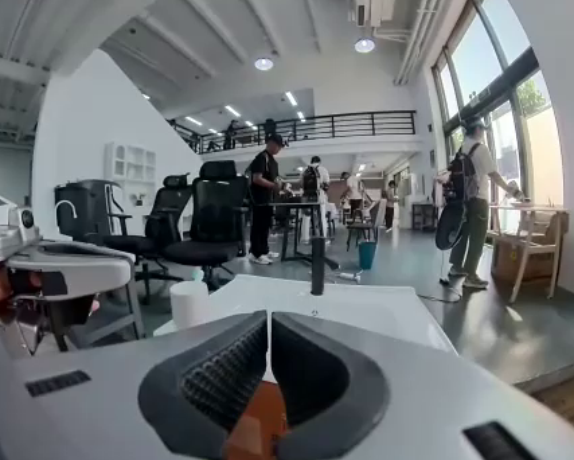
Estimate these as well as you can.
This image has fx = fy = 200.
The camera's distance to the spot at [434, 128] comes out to 478 cm.
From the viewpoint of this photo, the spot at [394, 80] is 584 cm away.
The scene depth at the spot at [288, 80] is 663 cm.
